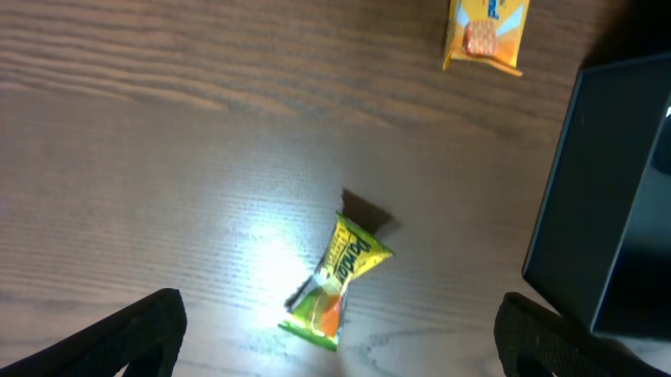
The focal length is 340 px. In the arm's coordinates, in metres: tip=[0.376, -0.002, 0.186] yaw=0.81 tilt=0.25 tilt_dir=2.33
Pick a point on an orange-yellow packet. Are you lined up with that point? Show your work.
Orange-yellow packet: pixel (485, 21)
Spot straight below the gripper: (334, 181)
Gap right in the picture ~ 0.103 m
Gap up in the picture ~ 0.118 m
Picture right, in the arm's axes = (cos(yaw), sin(yaw)) = (cos(0.81), sin(0.81)) = (0.689, 0.724)
Picture up, in the arm's axes = (-sin(yaw), cos(yaw)) = (-0.724, 0.689)
Move = gap right * picture right + gap up * picture up = 0.103 * (0.689, 0.724) + 0.118 * (-0.724, 0.689) = (-0.014, 0.156) m
Goal = tip + move = (0.376, -0.002) + (-0.014, 0.156) = (0.362, 0.154) m
Distance to move = sqrt((-0.014)**2 + 0.156**2) = 0.157 m
Lined up (within 0.02 m)? 0.157 >= 0.02, so no
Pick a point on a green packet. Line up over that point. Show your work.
Green packet: pixel (354, 252)
Spot straight below the gripper: (334, 181)
Gap right in the picture ~ 0.016 m
Gap up in the picture ~ -0.049 m
Picture right, in the arm's axes = (cos(yaw), sin(yaw)) = (cos(0.81), sin(0.81)) = (0.689, 0.724)
Picture up, in the arm's axes = (-sin(yaw), cos(yaw)) = (-0.724, 0.689)
Move = gap right * picture right + gap up * picture up = 0.016 * (0.689, 0.724) + (-0.049) * (-0.724, 0.689) = (0.046, -0.022) m
Goal = tip + move = (0.376, -0.002) + (0.046, -0.022) = (0.422, -0.024) m
Distance to move = sqrt(0.046**2 + (-0.022)**2) = 0.051 m
Already lined up (within 0.02 m)? 0.051 >= 0.02, so no
